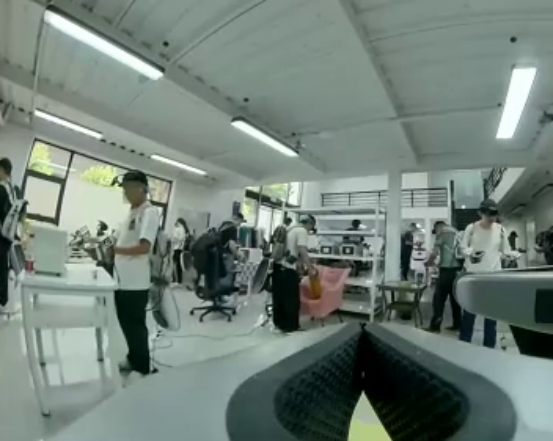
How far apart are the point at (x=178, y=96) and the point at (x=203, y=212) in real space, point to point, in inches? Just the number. 133.2
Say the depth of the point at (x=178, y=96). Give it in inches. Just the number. 122.9
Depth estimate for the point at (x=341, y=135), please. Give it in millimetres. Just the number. 3577
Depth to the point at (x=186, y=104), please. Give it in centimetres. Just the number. 330.0
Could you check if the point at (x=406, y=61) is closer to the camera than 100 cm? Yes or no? no
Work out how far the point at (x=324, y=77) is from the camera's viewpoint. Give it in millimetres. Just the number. 2400
